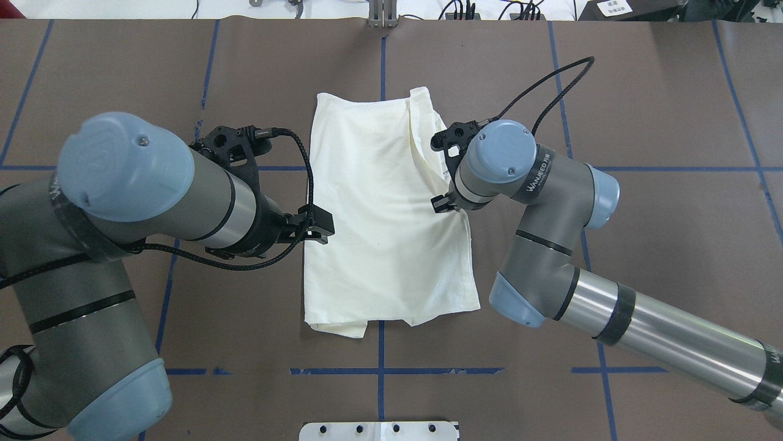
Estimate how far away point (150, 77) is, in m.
0.976
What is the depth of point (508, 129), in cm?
51.7
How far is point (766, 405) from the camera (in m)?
0.476
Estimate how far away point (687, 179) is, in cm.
89.6
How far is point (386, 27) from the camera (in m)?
1.023
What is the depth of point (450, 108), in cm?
95.2
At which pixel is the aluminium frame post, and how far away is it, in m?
(382, 13), 0.991 m
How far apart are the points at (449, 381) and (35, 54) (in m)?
1.159
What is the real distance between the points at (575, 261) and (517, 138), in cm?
41.4
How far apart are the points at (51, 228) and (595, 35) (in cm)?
112.1
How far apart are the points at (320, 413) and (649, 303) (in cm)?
53.4
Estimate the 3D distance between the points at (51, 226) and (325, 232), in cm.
27.0
